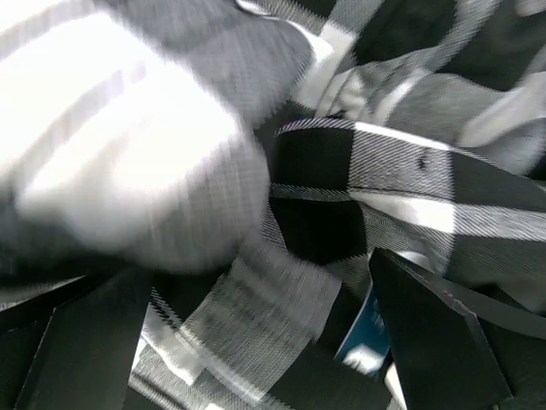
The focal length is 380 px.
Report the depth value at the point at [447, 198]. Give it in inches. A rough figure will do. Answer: ~5 inches
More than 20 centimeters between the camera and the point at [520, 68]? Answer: no
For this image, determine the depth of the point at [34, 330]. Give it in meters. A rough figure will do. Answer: ~0.07 meters
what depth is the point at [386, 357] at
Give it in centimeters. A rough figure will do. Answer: ~14 centimeters
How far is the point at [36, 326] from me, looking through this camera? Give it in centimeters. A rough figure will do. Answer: ~8 centimeters
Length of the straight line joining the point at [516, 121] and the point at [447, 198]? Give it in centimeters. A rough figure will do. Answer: ~7 centimeters
